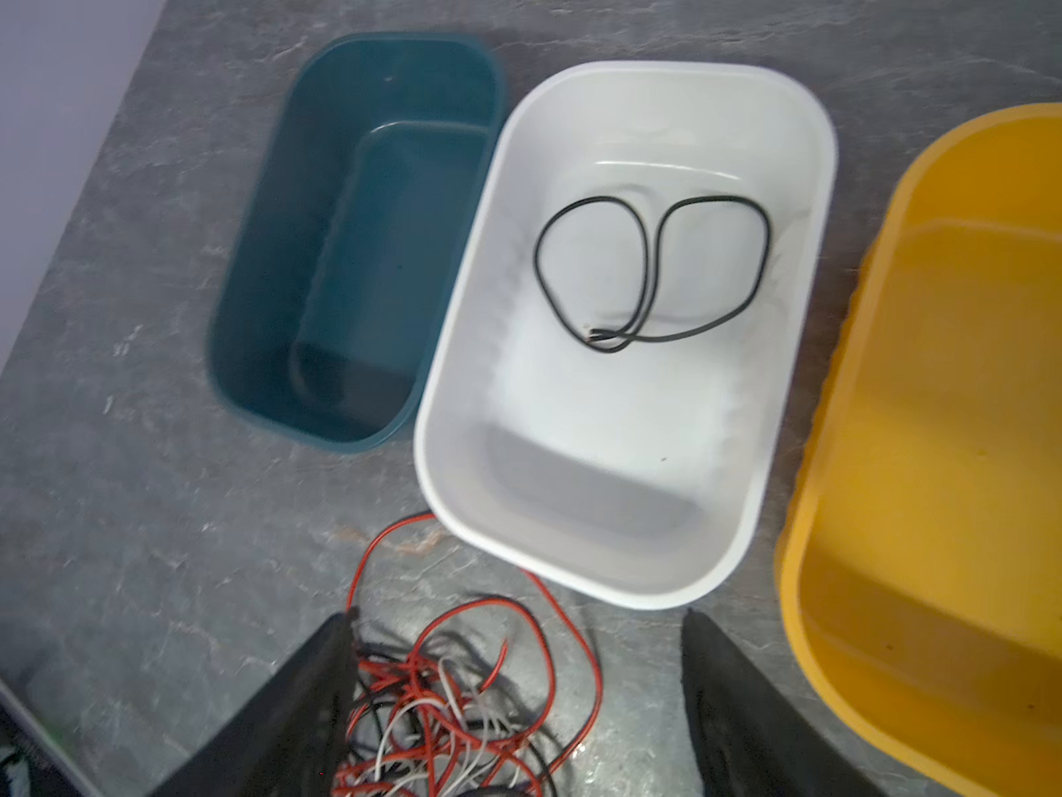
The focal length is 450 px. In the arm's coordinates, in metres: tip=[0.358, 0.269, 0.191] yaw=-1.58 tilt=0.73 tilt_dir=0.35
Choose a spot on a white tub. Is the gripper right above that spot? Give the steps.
White tub: pixel (595, 463)
Spot straight below the gripper: (597, 541)
Error right in the image ~ -0.001 m
Error up in the image ~ 0.041 m
Image right, in the arm's axes = (cos(yaw), sin(yaw)) = (cos(-1.58), sin(-1.58)) = (-0.009, -1.000)
Image up, in the arm's axes = (-sin(yaw), cos(yaw)) = (1.000, -0.009)
Move = error right * image right + error up * image up = -0.001 * (-0.009, -1.000) + 0.041 * (1.000, -0.009) = (0.041, 0.001) m
Target = tip + move = (0.358, 0.269) + (0.041, 0.001) = (0.399, 0.270) m
Length of the move = sqrt(0.041**2 + 0.001**2) = 0.041 m
Lined up (within 0.02 m)? 0.041 >= 0.02, so no
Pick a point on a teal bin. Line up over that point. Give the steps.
Teal bin: pixel (370, 184)
Spot straight below the gripper: (597, 541)
Error right in the image ~ -0.166 m
Error up in the image ~ 0.243 m
Image right, in the arm's axes = (cos(yaw), sin(yaw)) = (cos(-1.58), sin(-1.58)) = (-0.009, -1.000)
Image up, in the arm's axes = (-sin(yaw), cos(yaw)) = (1.000, -0.009)
Move = error right * image right + error up * image up = -0.166 * (-0.009, -1.000) + 0.243 * (1.000, -0.009) = (0.244, 0.164) m
Target = tip + move = (0.358, 0.269) + (0.244, 0.164) = (0.602, 0.433) m
Length of the move = sqrt(0.244**2 + 0.164**2) = 0.294 m
Lined up before the move (within 0.02 m)? 0.294 >= 0.02, so no
